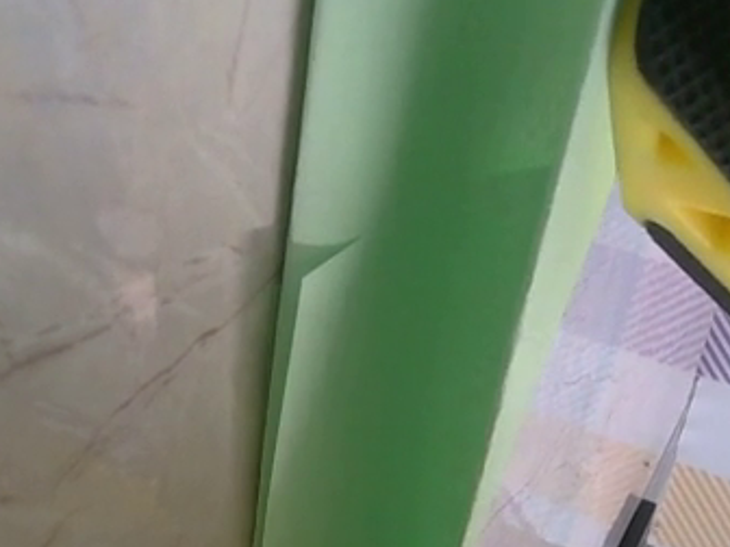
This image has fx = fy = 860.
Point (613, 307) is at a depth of 8 inches.
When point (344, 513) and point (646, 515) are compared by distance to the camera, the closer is point (344, 513).
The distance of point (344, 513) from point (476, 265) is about 1 inch.
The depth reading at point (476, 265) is 3 inches.
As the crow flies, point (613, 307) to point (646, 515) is 14 inches.
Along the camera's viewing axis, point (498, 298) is 3 inches out.
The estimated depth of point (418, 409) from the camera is 3 inches.
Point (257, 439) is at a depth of 3 inches.
